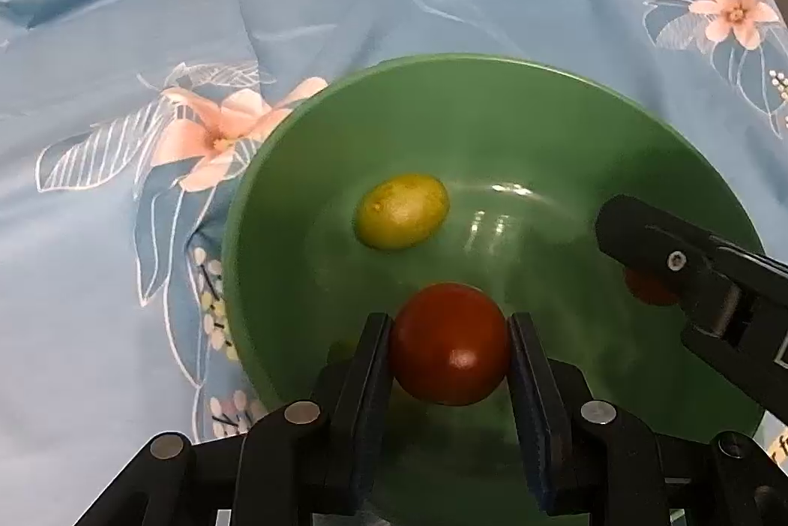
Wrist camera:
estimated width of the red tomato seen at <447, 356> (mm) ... 27
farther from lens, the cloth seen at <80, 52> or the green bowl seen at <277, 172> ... cloth
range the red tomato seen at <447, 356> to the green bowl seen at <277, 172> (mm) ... 97
